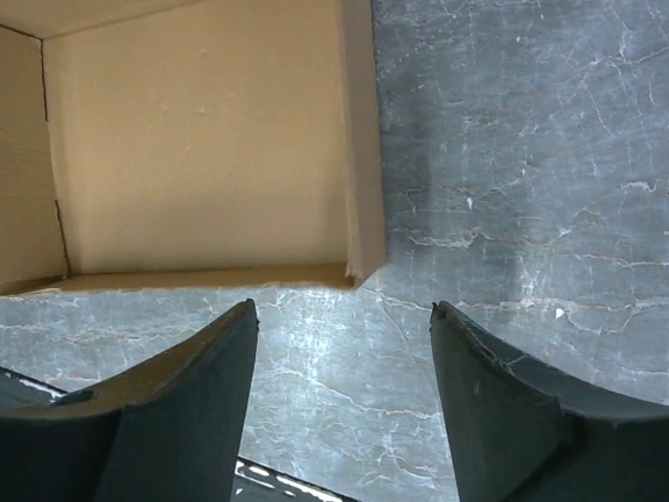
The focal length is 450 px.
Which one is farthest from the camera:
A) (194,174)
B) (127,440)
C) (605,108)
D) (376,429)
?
(194,174)

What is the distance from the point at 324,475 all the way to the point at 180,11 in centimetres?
32.5

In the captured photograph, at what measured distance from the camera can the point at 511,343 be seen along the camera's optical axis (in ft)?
0.84

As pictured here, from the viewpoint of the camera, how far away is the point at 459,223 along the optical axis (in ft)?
0.86

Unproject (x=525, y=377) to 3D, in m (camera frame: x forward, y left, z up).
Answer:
(0.084, -0.036, -0.024)

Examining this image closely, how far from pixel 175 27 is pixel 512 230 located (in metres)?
0.26

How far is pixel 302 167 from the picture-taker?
28.9 cm

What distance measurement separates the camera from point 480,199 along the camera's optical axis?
0.847ft

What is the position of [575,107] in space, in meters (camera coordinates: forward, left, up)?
(0.240, -0.129, 0.077)

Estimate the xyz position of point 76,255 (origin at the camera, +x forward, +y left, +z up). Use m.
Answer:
(0.355, 0.200, -0.003)

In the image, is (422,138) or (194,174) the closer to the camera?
(422,138)

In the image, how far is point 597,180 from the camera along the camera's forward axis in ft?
0.78

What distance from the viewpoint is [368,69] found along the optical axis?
10.21 inches

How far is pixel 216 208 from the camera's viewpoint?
0.31 metres

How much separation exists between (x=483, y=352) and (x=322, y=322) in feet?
0.66

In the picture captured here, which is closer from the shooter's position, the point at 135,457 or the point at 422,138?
the point at 135,457

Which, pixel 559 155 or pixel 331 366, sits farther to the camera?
pixel 331 366

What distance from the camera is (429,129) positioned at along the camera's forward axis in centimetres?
26.5

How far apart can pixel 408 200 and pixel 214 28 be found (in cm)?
17.1

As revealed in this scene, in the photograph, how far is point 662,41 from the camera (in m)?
0.23

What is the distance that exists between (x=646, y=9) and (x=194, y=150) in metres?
0.27

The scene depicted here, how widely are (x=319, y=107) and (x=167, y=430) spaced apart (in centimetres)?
23.8

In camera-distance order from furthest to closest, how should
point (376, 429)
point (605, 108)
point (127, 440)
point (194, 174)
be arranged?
1. point (194, 174)
2. point (376, 429)
3. point (605, 108)
4. point (127, 440)
